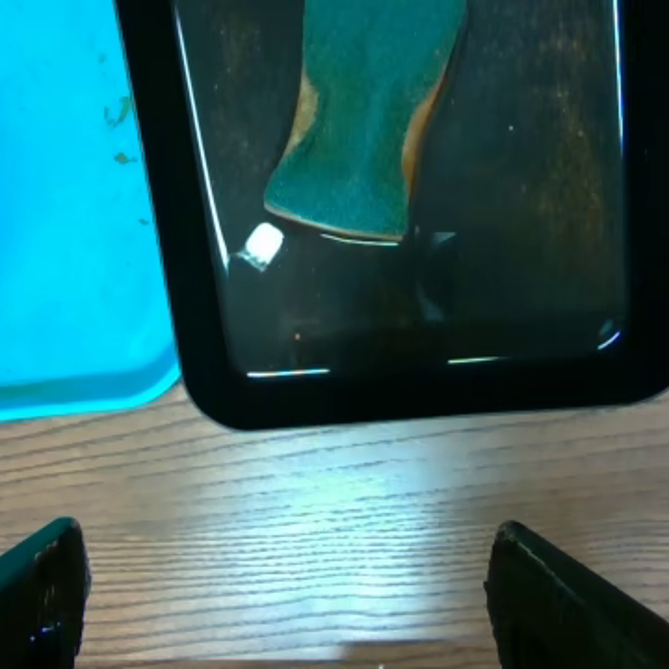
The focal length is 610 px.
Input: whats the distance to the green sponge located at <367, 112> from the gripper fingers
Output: 171 millimetres
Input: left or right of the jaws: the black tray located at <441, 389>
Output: Right
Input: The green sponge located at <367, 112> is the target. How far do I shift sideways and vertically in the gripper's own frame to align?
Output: Right 29 millimetres, up 53 millimetres
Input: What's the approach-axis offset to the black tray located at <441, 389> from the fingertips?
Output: 150 millimetres
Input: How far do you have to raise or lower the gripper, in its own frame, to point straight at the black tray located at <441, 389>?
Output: Down 56 millimetres
